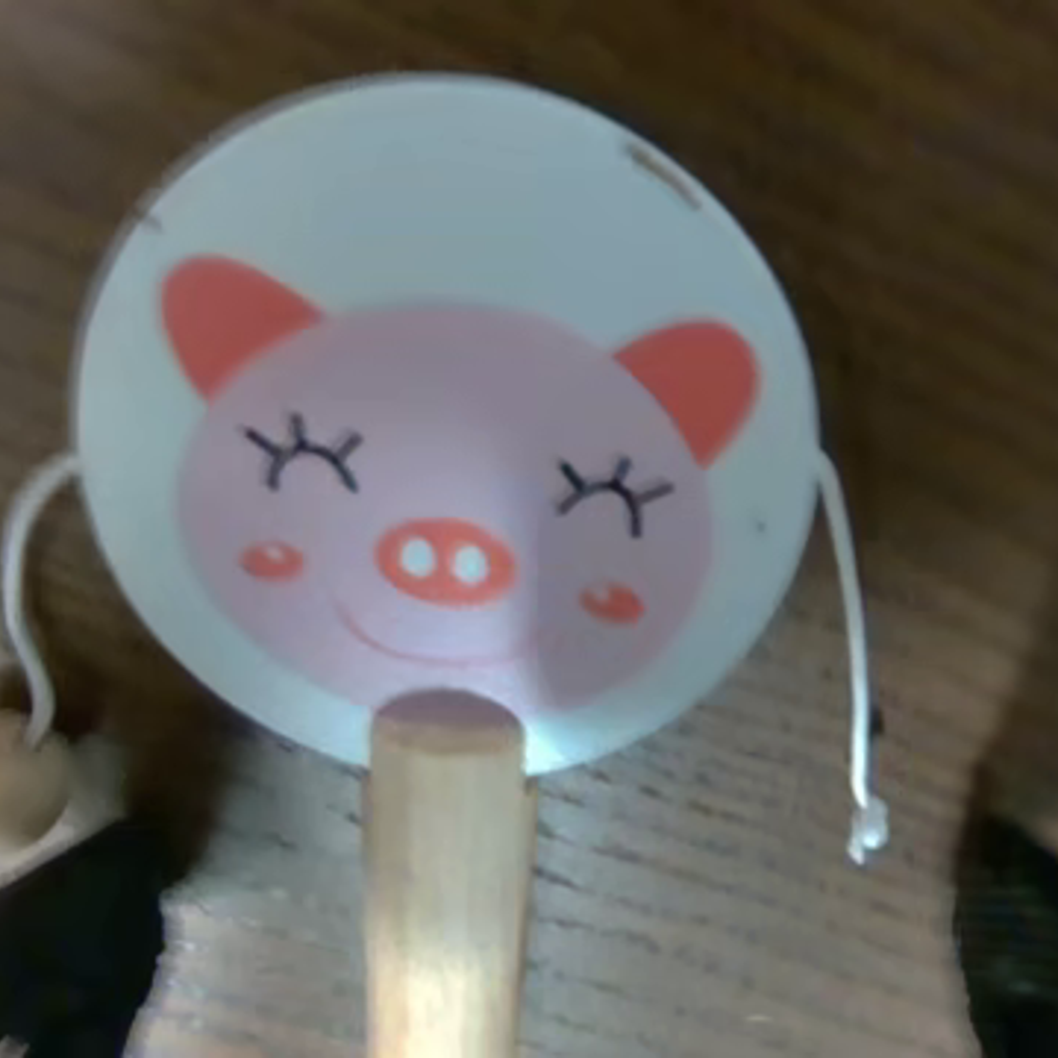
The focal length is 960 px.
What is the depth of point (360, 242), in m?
0.057
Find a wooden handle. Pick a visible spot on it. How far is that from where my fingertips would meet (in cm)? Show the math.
Where the fingertips would meet: pixel (535, 868), depth ≈ 9.5 cm
Wooden handle: pixel (451, 792), depth ≈ 7.3 cm
Ahead = object depth − fingertip depth = 7.3 − 9.5 = -2.2 cm
Right of the fingertips ≈ -0.6 cm
Down from the fingertips ≈ -1.4 cm
Straight-line distance = √(ahead² + right² + down²) = √((-2.2)² + (-0.6)² + (-1.4)²) = 2.7 cm
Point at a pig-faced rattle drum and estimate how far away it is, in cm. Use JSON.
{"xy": [451, 465], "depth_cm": 6.3}
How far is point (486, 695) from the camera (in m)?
0.071
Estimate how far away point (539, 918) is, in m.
0.101
